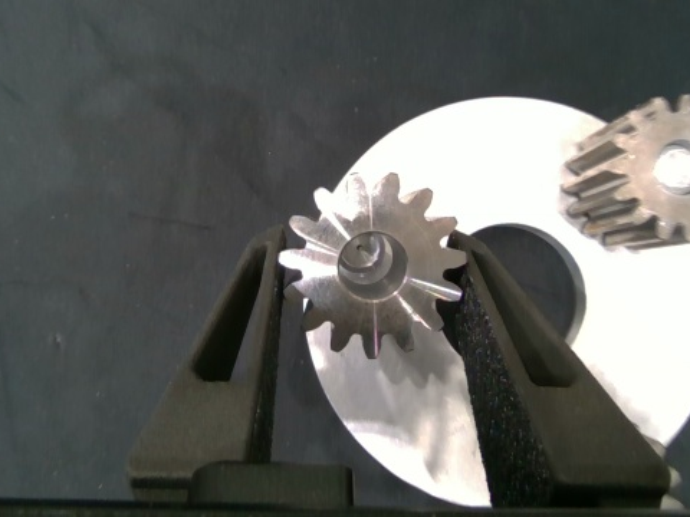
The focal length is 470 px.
### If I'm looking through this camera, how far away is point x=131, y=32, in centimetres?
16.7 cm.

### depth of the white carrier disc at pixel x=657, y=331
(in centimetres)
15.7 cm.

### More than 7.4 cm between the camera and the silver planetary gear at pixel x=373, y=262?
Yes.

### Please compute the straight-line distance between the silver planetary gear at pixel x=373, y=262 and the white carrier disc at pixel x=657, y=331. (in centimetres)
10.9 cm.

### I need to know if point x=608, y=434 is closer than 10 cm to the camera.
Yes.

### how far away is point x=112, y=79 from point x=354, y=420
(in centimetres)
14.8 cm.

